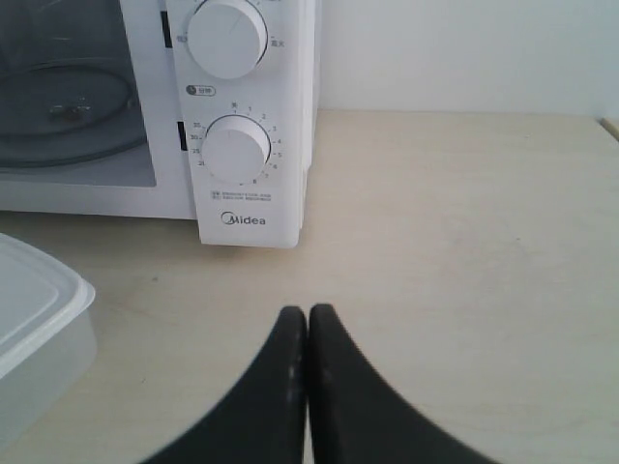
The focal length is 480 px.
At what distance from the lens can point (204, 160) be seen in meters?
0.336

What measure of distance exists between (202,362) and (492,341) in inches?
8.05

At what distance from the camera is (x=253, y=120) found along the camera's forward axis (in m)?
0.329

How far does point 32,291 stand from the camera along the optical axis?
29.2 cm

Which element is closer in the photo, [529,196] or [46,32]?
[529,196]

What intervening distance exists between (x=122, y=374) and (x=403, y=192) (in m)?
0.322

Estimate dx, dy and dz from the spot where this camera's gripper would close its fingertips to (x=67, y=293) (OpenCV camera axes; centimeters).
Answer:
(-14.5, 1.8, 17.1)

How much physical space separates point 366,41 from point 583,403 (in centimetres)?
48.9

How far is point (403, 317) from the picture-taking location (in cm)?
36.1

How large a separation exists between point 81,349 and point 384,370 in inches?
7.78

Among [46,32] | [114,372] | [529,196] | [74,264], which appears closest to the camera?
[114,372]

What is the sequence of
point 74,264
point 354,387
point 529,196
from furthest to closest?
1. point 529,196
2. point 74,264
3. point 354,387

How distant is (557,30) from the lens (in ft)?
2.005

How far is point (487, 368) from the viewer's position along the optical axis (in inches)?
12.75

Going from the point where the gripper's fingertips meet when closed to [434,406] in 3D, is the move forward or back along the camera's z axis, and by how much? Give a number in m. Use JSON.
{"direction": "forward", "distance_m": 0.180}

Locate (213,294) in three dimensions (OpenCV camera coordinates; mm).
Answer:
(-75, 66, 378)

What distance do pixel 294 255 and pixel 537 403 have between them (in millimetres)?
211

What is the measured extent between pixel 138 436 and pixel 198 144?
0.191 meters

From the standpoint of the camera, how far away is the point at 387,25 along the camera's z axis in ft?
2.034

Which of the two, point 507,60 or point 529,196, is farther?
point 507,60

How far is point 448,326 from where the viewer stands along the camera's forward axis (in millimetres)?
354

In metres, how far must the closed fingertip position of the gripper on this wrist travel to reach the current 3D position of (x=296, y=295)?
0.261

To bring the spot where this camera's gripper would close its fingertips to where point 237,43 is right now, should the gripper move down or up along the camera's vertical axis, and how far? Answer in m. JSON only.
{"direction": "up", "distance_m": 0.132}

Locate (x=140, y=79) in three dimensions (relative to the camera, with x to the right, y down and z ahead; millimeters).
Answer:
(-119, -94, 343)

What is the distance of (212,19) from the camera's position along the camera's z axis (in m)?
0.277

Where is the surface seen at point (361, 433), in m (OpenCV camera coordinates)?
(0.007, 0.030, 0.066)

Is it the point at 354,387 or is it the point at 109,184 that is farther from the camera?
the point at 109,184
